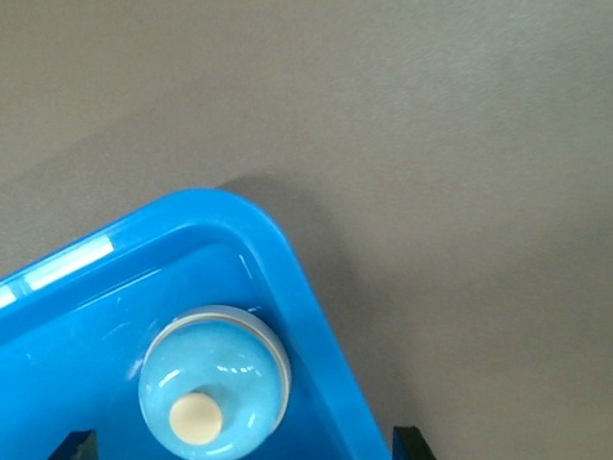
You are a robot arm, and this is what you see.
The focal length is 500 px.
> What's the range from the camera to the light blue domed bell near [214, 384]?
approximately 18.3cm
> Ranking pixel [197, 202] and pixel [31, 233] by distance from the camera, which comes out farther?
pixel [31, 233]
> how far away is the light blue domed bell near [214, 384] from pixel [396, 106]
approximately 13.3cm
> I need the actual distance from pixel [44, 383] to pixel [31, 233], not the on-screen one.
approximately 7.1cm
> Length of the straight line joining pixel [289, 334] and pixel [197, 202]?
approximately 6.1cm
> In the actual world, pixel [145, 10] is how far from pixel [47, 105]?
approximately 6.0cm
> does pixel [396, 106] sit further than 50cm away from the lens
no
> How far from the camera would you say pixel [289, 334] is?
approximately 19.0cm
